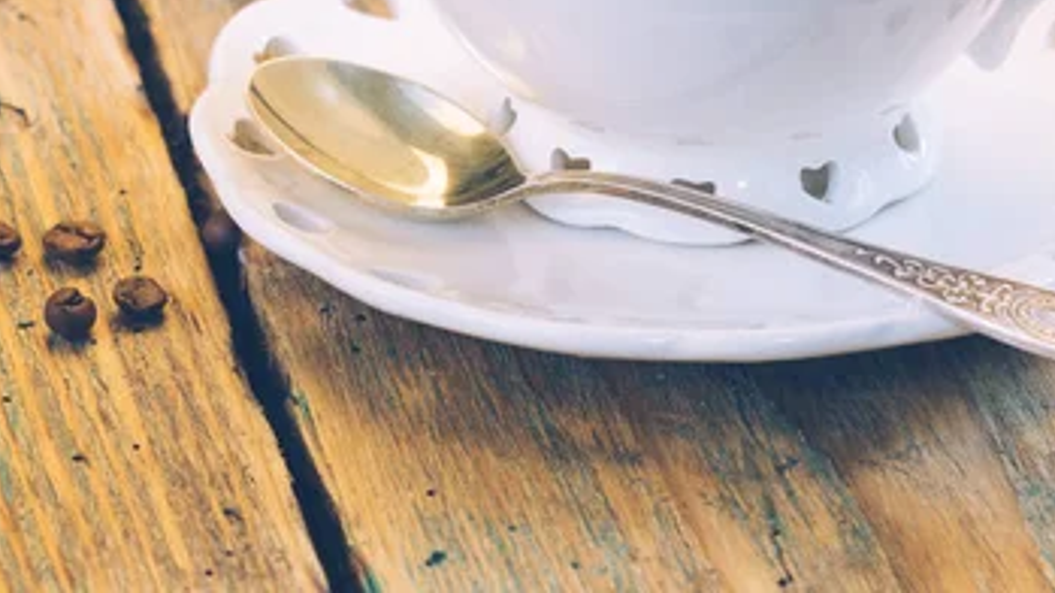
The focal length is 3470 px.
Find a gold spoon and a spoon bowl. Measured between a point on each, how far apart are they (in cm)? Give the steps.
Gold spoon: pixel (485, 173), depth ≈ 47.7 cm
Spoon bowl: pixel (382, 137), depth ≈ 48.5 cm
Offset across the image ≈ 1.5 cm
Depth offset = 48.5 - 47.7 = 0.8 cm
Straight-line distance = √(offset across the image² + depth offset²) = √(1.5² + 0.8²) = 1.7 cm
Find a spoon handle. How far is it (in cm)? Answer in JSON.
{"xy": [923, 279], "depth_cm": 44.0}
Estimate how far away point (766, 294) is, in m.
0.454
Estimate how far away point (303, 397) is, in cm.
45.9
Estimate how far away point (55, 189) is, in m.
0.506
